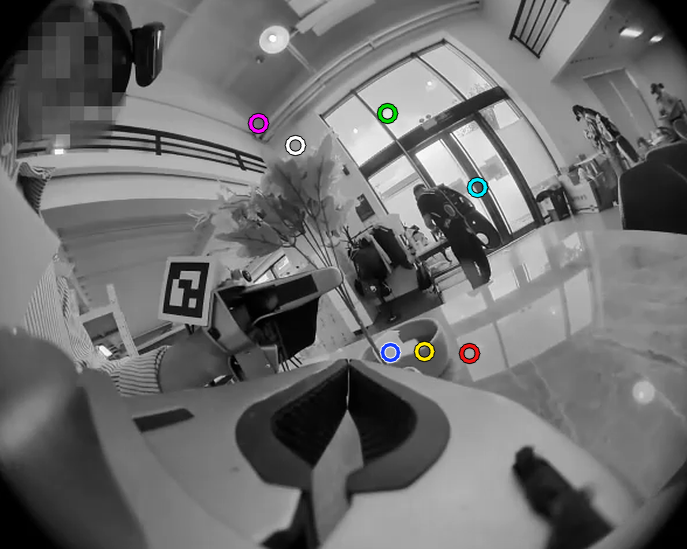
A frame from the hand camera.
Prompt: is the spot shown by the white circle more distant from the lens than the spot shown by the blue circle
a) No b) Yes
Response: b)

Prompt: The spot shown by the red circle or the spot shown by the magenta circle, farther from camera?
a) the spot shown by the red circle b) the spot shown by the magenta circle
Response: b)

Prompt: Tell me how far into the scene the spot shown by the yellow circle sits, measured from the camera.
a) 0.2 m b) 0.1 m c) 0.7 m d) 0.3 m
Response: d)

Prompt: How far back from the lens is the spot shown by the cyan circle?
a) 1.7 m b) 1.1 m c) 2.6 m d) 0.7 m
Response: c)

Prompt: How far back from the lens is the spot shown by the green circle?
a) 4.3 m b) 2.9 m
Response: b)

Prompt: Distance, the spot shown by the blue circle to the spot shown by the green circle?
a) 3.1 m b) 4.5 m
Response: b)

